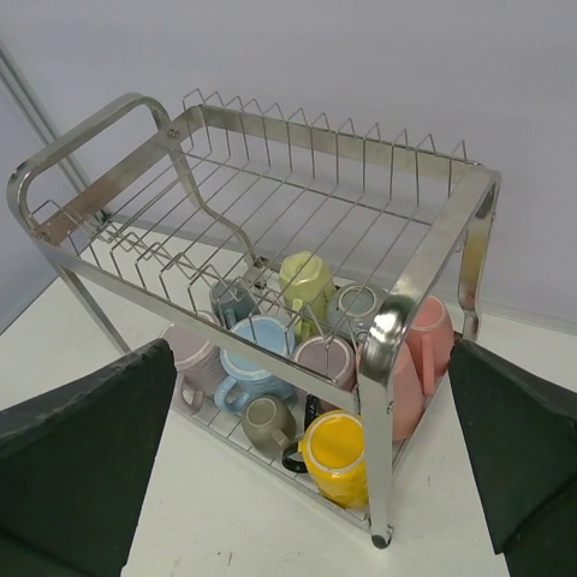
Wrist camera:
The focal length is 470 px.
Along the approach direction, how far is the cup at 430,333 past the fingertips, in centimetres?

~23.6 centimetres

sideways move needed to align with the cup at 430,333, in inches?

right: 5.4 inches

